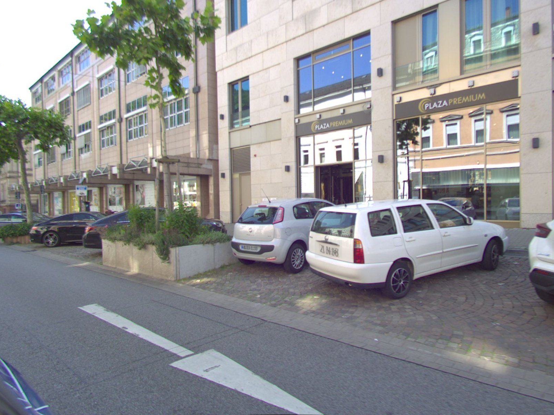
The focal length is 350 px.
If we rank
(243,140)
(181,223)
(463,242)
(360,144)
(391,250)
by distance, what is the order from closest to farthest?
(391,250) < (463,242) < (181,223) < (243,140) < (360,144)

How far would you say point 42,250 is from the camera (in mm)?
15068

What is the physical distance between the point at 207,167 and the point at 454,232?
16.8 m

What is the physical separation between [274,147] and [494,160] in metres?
24.5

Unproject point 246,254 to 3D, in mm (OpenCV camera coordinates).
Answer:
(-644, 976, 7342)

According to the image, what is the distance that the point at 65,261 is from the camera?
11392 mm

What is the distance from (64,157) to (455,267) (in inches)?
1672

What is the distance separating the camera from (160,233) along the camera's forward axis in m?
7.76

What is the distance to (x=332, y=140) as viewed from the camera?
1699 inches

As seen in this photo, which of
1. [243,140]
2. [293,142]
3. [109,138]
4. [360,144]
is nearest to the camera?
[293,142]

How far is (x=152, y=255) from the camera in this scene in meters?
7.80

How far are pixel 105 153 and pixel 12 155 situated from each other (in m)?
11.3

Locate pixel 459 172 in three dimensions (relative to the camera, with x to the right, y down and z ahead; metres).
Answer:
(18.20, -3.41, 33.89)

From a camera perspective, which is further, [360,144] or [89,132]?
[360,144]

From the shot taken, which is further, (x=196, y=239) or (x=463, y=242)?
(x=196, y=239)

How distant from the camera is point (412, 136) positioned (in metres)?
22.0

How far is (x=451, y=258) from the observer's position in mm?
5715

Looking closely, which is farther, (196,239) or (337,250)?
(196,239)

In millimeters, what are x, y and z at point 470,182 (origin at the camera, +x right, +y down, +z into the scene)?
(18429, -2301, 32409)

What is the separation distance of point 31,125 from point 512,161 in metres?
35.8

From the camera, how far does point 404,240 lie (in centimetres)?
520

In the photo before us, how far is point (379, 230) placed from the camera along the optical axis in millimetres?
5101

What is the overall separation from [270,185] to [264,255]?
1087cm
